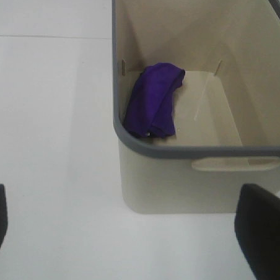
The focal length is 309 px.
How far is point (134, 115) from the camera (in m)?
0.540
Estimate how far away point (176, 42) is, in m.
0.615
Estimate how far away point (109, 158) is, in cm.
52.3
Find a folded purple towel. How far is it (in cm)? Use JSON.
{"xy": [155, 100], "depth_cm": 54.0}
